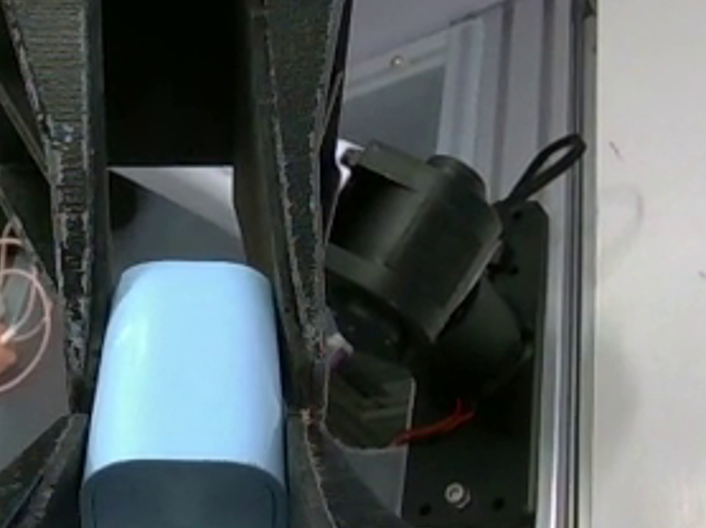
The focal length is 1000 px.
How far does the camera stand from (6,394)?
0.795m

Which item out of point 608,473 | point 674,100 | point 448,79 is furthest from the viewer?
point 448,79

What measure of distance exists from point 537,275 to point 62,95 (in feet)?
1.456

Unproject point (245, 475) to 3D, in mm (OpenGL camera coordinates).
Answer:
(-13, -26, -122)

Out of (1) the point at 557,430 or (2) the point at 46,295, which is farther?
(2) the point at 46,295

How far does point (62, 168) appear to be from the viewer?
0.150 metres

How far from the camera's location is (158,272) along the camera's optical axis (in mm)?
149

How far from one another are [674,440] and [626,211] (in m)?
0.146

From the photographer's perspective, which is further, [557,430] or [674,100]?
[674,100]

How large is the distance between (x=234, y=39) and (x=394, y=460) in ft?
1.286

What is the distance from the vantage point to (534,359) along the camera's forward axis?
0.538 meters

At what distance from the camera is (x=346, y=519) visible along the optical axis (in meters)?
0.101

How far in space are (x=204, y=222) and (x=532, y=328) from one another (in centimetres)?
32.9

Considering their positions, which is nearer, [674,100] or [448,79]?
[674,100]

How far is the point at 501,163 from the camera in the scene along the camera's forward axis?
0.651m

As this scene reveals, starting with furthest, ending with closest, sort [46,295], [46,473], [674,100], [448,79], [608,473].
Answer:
[46,295] → [448,79] → [674,100] → [608,473] → [46,473]

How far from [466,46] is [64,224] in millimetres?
620

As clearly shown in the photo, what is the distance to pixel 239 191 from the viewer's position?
0.660ft

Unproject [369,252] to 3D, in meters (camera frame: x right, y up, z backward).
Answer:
(0.006, 0.005, -0.447)

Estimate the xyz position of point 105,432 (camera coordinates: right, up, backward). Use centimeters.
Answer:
(-3.2, -2.2, -12.5)

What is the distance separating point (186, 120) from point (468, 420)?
1.180ft

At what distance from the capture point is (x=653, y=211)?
569mm

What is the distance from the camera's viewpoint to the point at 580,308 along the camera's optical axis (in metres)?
0.552
